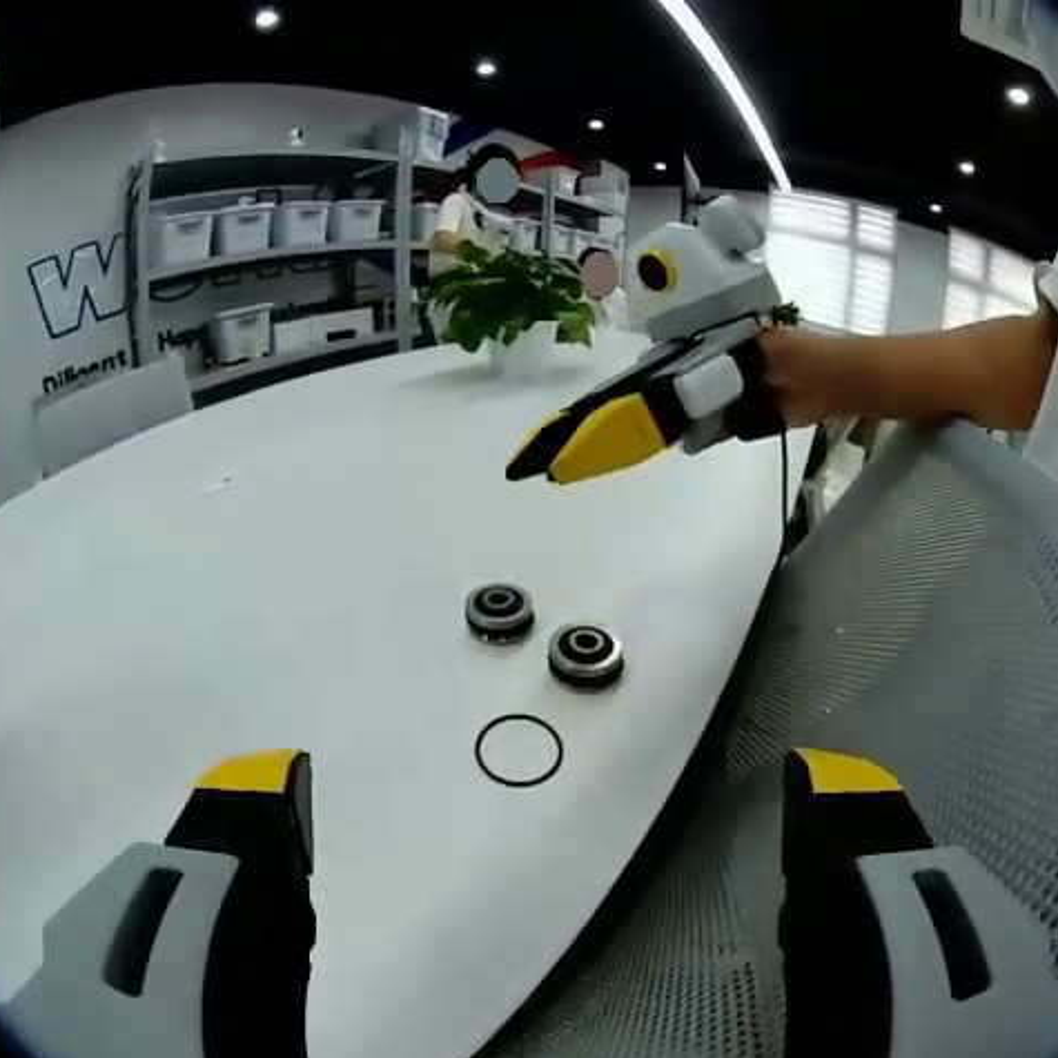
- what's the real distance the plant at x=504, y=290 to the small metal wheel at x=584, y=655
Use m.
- 0.803 m.
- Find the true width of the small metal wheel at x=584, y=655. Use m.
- 0.041 m.
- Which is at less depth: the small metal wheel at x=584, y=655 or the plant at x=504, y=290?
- The small metal wheel.
